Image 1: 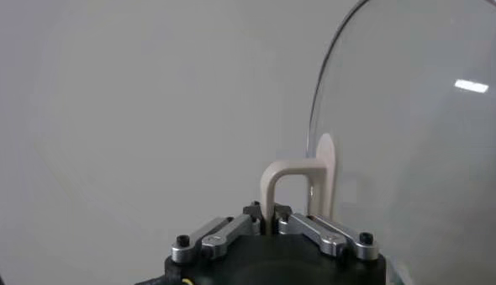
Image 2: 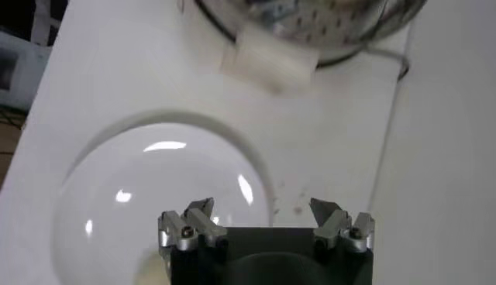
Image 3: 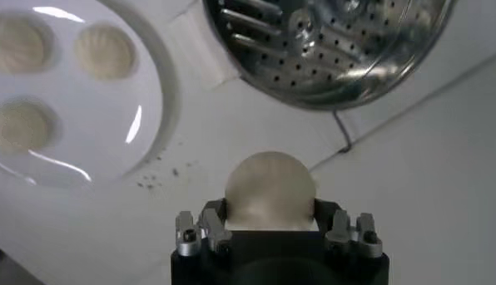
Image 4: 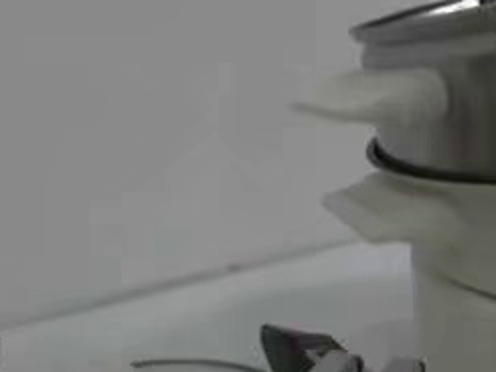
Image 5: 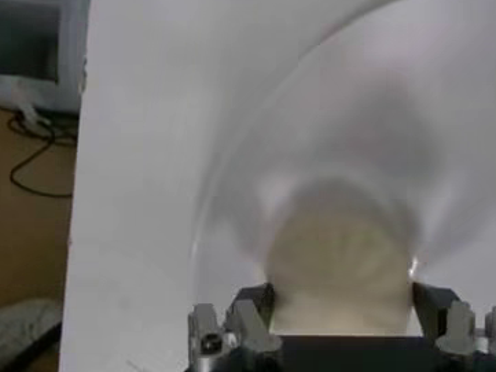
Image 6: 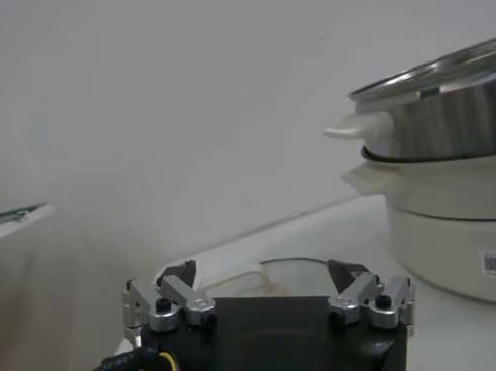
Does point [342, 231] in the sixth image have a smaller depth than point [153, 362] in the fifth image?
No.
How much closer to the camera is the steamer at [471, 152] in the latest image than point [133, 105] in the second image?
13.9 centimetres.
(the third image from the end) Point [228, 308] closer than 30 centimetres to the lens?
No.
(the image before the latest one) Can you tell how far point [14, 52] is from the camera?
84.0 centimetres.
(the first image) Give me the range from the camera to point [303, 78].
53.4 centimetres.
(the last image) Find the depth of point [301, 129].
67.2 centimetres.
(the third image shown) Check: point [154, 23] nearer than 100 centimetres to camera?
Yes.
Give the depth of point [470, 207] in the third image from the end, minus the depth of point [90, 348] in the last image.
-46.0 centimetres.
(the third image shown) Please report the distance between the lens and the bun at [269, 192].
22.6 centimetres.
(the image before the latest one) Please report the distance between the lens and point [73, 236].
27.2 centimetres.
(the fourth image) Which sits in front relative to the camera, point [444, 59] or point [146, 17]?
Point [444, 59].
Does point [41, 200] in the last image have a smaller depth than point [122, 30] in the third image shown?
No.
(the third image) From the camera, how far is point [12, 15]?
40.0 centimetres.
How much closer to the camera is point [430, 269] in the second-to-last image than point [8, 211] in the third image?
25.7 centimetres.
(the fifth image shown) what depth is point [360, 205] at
23.5 centimetres.
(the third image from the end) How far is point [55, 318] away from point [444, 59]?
48.4 centimetres.
